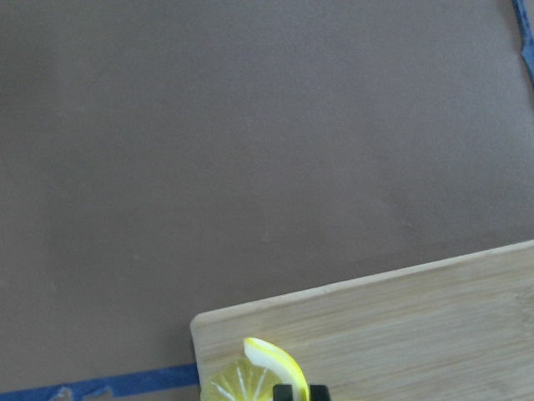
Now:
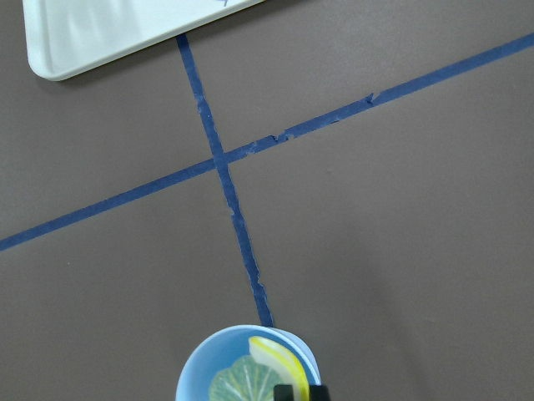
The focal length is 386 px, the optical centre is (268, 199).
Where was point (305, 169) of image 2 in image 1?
out of view
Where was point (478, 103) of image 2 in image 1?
out of view
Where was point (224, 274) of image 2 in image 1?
out of view
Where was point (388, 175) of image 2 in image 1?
out of view
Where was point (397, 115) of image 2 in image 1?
out of view
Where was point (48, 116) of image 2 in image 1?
out of view
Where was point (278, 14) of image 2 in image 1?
out of view
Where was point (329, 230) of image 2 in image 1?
out of view
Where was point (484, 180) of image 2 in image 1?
out of view
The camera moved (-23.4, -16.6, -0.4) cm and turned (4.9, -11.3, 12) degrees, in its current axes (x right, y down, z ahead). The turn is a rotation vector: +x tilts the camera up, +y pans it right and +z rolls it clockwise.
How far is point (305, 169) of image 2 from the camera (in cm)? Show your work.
In image 1: out of view, so can't triangulate
Depth ≈ 30.3 cm
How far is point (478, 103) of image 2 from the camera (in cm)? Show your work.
In image 1: out of view, so can't triangulate
Depth ≈ 28.6 cm
